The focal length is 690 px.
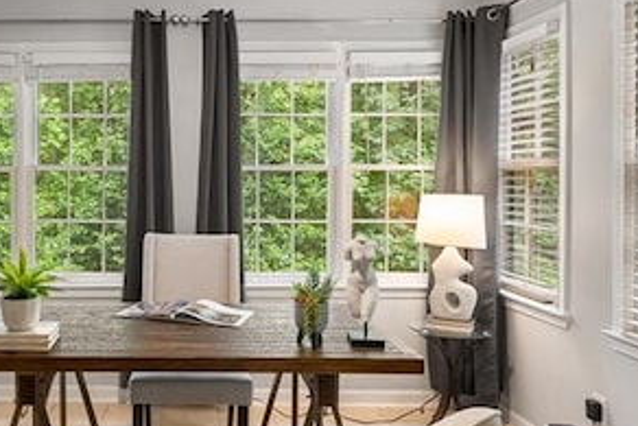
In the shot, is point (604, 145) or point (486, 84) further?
point (486, 84)

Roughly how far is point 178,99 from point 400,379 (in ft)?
7.14

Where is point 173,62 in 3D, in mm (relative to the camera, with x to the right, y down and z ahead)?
(-888, -920, 4089)

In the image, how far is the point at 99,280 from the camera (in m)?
4.11

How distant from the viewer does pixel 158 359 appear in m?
2.19

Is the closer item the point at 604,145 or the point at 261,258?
the point at 604,145

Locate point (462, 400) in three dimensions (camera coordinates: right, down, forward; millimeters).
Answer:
(770, 1059, 4197)

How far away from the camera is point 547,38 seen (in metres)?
3.74

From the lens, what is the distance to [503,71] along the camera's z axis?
419 cm

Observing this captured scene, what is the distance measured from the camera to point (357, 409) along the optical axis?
14.0 feet

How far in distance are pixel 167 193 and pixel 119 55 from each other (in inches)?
35.6

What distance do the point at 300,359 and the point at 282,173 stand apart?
2212 millimetres

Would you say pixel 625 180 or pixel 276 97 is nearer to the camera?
pixel 625 180

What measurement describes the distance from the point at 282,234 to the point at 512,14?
5.93 ft

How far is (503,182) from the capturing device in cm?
423

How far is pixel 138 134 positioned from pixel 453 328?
2.06 meters

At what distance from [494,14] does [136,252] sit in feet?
8.12

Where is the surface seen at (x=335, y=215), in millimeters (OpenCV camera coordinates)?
(76, 10, 4419)

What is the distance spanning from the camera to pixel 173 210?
411cm

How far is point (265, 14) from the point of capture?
4205mm

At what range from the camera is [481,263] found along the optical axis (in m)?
4.15
